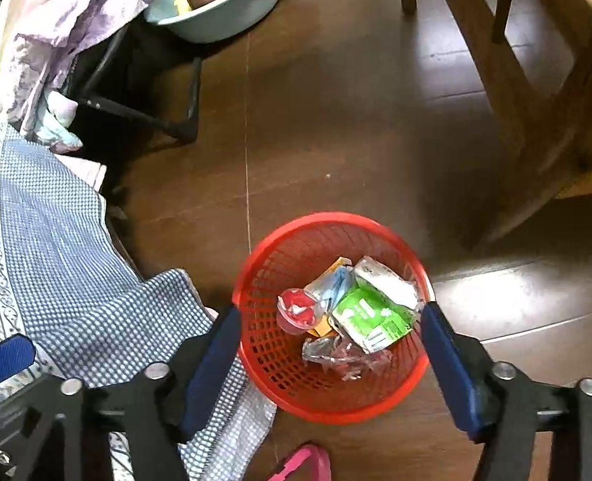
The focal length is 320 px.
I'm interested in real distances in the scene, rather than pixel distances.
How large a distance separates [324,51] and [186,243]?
47.6 cm

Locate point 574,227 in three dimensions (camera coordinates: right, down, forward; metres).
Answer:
(0.416, -0.015, 0.345)

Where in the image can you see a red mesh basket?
(280, 371)

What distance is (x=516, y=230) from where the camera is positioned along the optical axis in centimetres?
38.5

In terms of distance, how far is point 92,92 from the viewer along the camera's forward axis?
0.425 m

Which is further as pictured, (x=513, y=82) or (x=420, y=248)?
(x=420, y=248)

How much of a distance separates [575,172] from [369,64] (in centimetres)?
51.1

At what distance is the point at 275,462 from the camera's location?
1.512 ft

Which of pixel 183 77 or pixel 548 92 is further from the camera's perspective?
pixel 183 77

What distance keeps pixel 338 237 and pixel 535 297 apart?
305 mm

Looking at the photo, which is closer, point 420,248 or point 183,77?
point 420,248

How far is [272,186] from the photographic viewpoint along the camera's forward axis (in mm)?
551

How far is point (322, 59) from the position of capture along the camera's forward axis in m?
0.566

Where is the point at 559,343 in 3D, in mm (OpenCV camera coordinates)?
(374, 158, 328)

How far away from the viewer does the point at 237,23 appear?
0.609 m

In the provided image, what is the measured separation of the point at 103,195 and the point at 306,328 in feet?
2.298

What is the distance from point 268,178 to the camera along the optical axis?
55.7cm

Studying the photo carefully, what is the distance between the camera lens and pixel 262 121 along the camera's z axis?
0.588m
